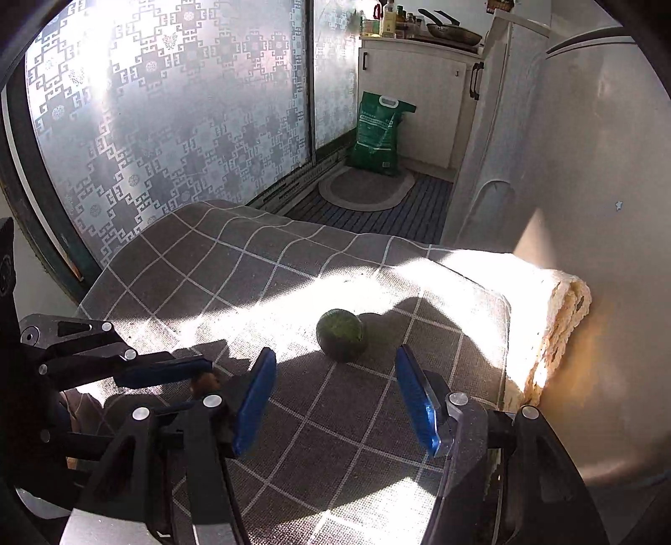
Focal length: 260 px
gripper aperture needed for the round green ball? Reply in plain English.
Something like 26 mm.
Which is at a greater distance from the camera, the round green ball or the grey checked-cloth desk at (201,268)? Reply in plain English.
That would be the grey checked-cloth desk.
